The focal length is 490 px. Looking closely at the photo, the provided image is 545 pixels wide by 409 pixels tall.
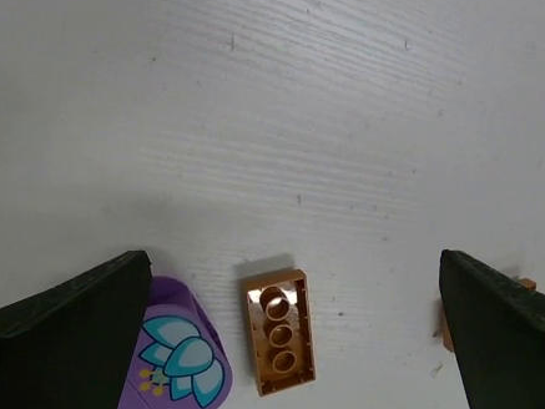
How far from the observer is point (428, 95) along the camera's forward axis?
25.0 cm

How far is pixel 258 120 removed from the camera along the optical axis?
22.8 centimetres

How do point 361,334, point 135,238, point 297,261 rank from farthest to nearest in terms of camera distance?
1. point 361,334
2. point 297,261
3. point 135,238

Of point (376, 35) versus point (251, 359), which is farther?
point (251, 359)

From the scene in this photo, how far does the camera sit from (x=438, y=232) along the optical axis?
27.6 centimetres

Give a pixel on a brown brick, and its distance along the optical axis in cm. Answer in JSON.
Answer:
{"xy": [278, 329], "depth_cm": 25.5}

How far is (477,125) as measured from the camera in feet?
0.87

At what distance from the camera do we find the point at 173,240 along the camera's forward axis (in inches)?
9.14

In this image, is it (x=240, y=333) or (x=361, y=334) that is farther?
(x=361, y=334)

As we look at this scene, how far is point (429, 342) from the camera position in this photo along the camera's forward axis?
0.972ft

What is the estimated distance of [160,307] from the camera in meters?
0.21

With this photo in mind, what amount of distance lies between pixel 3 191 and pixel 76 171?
2.9 cm

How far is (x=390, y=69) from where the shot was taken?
240mm

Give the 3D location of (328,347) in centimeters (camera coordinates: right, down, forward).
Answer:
(3.2, 8.1, 27.5)

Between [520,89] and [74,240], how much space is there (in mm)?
245

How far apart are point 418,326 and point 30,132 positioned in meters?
0.23

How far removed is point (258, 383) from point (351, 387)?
6.6 cm

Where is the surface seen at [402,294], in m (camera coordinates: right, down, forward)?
(0.076, 0.053, 0.280)
